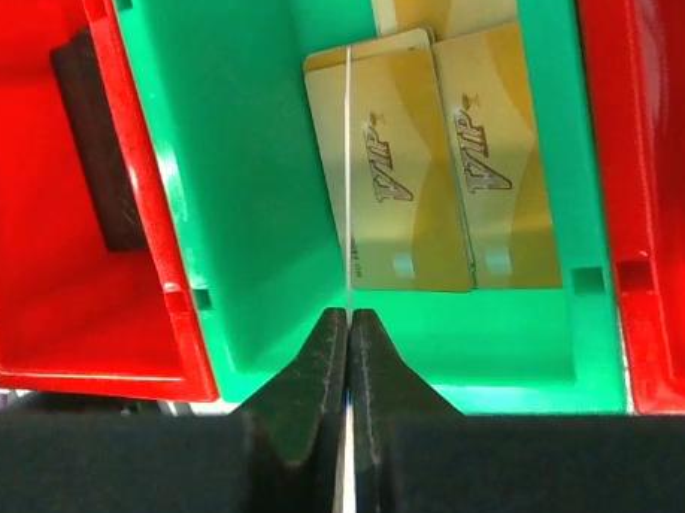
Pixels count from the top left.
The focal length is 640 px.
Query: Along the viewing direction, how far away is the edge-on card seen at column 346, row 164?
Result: Close to 23.2 centimetres.
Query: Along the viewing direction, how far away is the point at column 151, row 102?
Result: Close to 18.0 centimetres.
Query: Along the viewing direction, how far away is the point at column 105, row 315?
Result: Close to 29.0 centimetres.
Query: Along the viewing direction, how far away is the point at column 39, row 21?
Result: Close to 27.1 centimetres.
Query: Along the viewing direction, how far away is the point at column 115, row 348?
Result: Close to 25.2 centimetres.
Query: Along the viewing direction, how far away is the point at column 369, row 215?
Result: Close to 23.5 centimetres.
